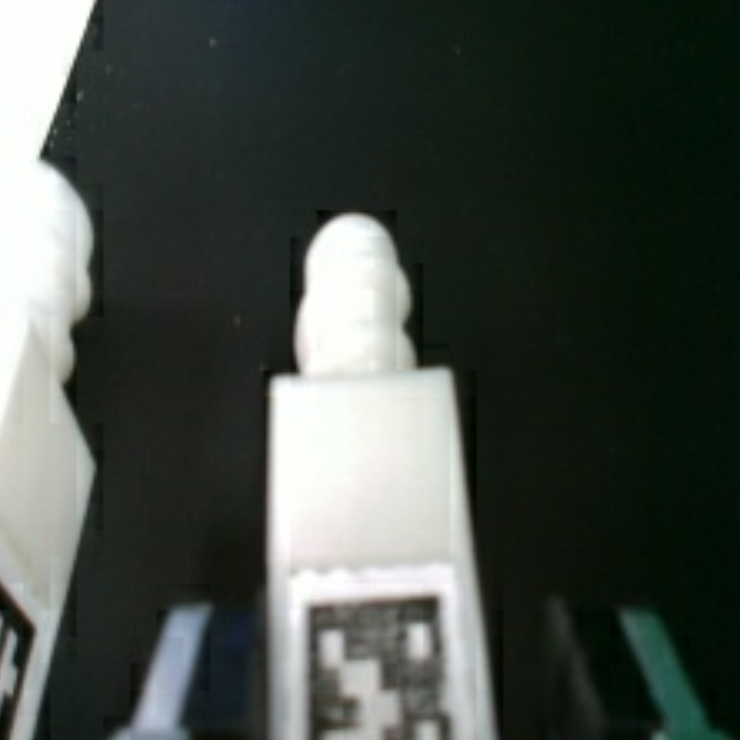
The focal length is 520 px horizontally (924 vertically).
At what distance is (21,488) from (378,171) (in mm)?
93

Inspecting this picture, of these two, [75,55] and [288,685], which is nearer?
[288,685]

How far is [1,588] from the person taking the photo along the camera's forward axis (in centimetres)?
8.4

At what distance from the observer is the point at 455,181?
14.6 centimetres

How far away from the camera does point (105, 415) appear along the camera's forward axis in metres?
0.117

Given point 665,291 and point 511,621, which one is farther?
point 665,291

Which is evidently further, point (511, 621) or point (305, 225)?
point (305, 225)

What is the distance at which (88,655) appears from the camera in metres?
0.100

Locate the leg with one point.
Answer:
(371, 498)

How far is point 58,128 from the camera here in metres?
0.144

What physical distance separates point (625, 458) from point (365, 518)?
2.81 inches

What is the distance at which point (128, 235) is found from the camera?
13.3 centimetres

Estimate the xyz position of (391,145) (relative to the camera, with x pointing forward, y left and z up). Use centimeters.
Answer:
(15.0, -0.6, 3.6)

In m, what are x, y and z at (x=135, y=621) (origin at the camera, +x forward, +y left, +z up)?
(0.103, 0.045, -0.027)

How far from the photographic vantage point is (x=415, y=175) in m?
0.146

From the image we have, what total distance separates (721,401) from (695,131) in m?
0.057

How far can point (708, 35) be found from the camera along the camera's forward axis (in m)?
0.176

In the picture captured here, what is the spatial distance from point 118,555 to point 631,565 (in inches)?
4.19
